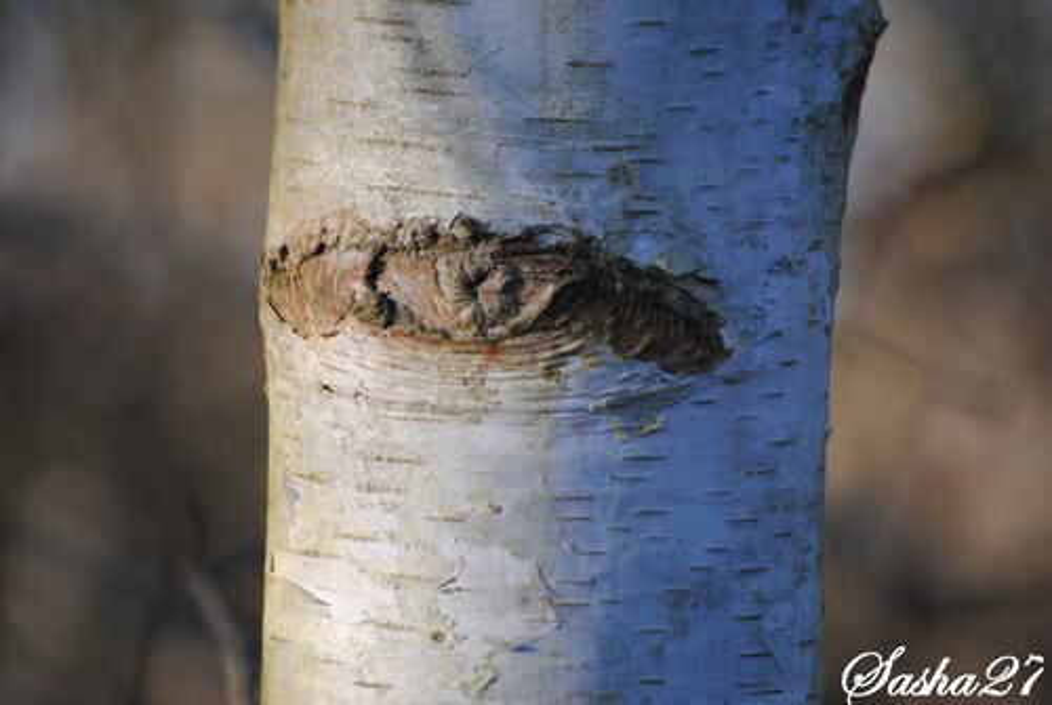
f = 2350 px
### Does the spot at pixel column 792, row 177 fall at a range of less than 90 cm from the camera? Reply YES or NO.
YES

